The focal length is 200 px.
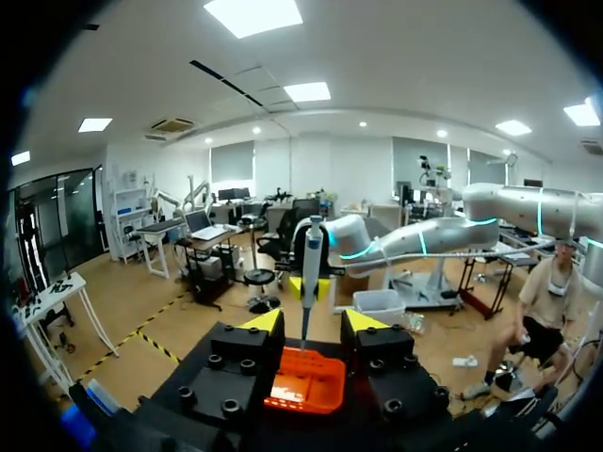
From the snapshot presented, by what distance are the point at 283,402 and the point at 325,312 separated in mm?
1680

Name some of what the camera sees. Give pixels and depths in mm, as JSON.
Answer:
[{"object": "distant pipette", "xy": [311, 273], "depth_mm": 294}, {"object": "basket", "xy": [306, 381], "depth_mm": 427}]

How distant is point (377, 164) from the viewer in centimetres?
456.0

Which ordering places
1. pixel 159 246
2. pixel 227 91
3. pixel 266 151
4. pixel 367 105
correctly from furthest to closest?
pixel 266 151 > pixel 367 105 > pixel 159 246 > pixel 227 91

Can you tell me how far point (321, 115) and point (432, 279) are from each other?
3181 mm

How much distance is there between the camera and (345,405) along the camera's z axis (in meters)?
0.349

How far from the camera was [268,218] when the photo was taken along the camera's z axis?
388.3 cm

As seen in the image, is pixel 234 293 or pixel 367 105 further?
pixel 367 105

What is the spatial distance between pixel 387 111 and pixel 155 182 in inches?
206.08

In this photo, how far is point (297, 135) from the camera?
4.731 metres

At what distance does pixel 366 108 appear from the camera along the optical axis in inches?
111.97

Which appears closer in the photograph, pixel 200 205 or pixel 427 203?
pixel 427 203

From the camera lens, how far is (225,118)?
3137 millimetres

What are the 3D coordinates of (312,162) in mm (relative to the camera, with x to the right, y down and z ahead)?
(26, -1811, 4732)

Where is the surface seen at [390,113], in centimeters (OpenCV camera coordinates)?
(136.0, -209.8, 277.7)

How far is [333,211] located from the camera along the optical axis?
466.1cm

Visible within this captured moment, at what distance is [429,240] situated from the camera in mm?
450

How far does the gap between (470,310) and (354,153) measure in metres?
4.195
